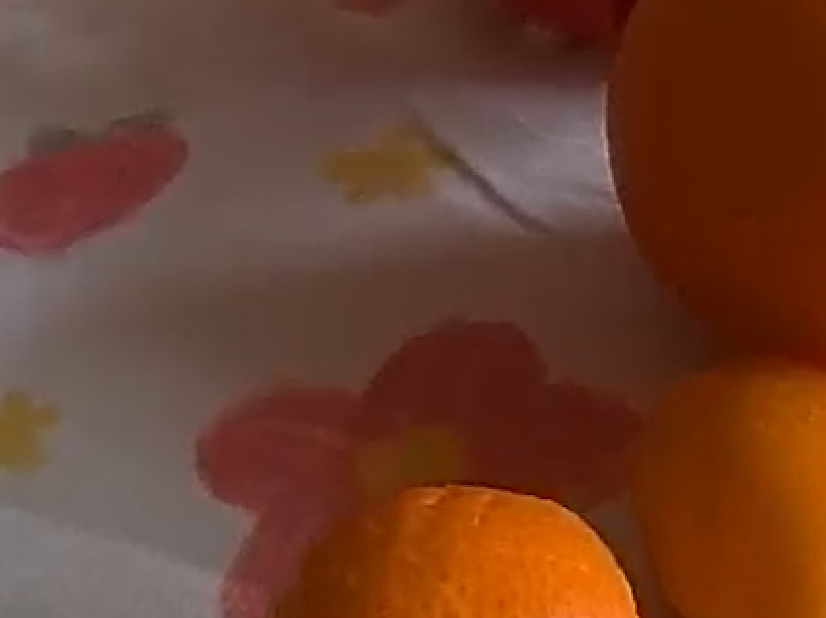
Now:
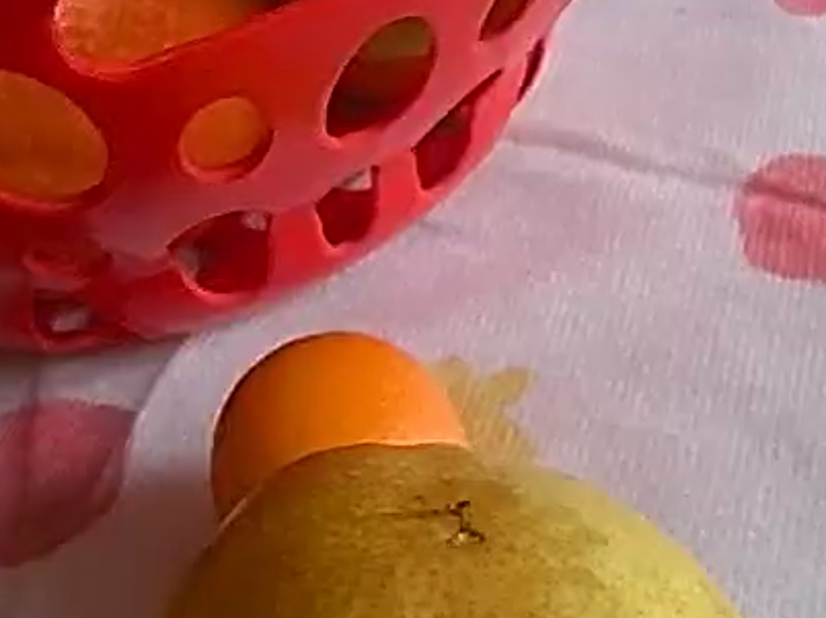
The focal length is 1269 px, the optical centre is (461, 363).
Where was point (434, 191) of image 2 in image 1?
out of view
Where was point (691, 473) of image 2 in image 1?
out of view
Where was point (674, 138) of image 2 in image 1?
out of view
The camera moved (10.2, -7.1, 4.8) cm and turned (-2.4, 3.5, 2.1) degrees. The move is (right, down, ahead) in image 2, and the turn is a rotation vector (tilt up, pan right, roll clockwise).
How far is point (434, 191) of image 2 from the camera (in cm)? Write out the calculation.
Match in image 1: out of view, so can't triangulate
Depth by eye ≈ 19.6 cm
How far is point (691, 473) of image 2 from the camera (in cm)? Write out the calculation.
Match in image 1: out of view, so can't triangulate
Depth by eye ≈ 16.9 cm
